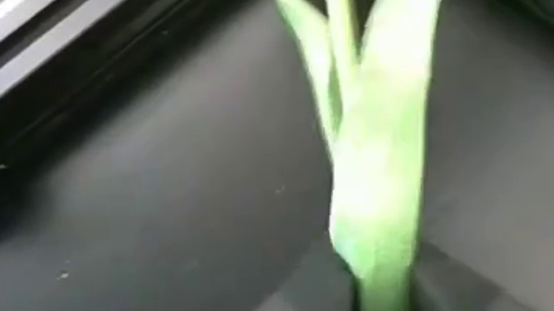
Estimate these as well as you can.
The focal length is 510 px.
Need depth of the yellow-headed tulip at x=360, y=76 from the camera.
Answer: Somewhere near 10cm.
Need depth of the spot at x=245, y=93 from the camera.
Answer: Somewhere near 13cm.
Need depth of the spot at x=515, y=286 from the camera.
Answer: Somewhere near 10cm.
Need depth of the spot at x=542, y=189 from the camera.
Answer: Somewhere near 11cm.
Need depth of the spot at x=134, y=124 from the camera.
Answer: Somewhere near 14cm.
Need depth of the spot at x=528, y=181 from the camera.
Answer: Somewhere near 11cm.
